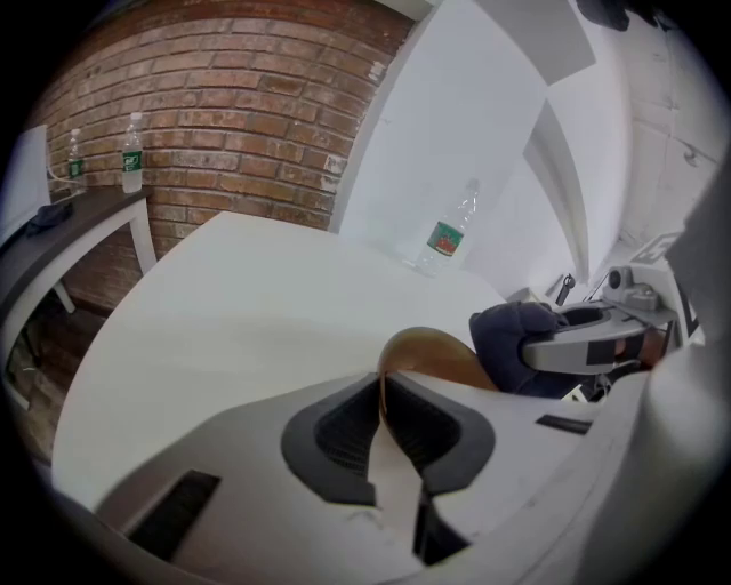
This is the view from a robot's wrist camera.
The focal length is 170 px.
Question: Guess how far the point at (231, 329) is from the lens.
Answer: 123 millimeters

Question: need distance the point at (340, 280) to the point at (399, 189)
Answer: 250 millimeters

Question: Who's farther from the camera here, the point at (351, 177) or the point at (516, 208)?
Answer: the point at (516, 208)

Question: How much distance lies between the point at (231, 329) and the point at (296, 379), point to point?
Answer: 73 millimeters

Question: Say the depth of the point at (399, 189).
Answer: 344 millimeters

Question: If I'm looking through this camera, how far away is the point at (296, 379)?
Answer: 119 millimeters

